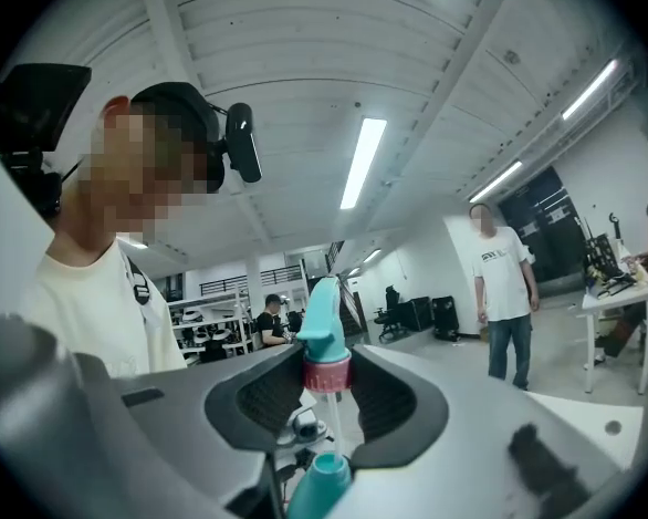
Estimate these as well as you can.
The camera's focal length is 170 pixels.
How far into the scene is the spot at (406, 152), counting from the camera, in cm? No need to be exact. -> 180 centimeters
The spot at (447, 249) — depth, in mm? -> 2915 millimeters
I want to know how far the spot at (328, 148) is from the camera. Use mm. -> 1707 millimeters
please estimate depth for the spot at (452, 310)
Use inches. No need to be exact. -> 110 inches
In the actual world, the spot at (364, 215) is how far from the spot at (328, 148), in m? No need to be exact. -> 1.89 meters
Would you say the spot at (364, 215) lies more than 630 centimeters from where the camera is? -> no
